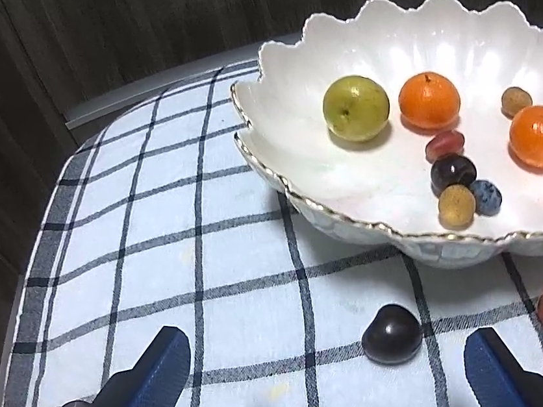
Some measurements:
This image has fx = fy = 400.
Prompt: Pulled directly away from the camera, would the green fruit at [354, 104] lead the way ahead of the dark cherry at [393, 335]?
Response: yes

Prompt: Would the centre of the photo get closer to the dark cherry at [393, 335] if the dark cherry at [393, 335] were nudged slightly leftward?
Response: yes

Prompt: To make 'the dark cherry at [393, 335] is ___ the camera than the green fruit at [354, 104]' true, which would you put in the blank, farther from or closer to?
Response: closer to

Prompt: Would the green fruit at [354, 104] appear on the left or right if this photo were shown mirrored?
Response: left

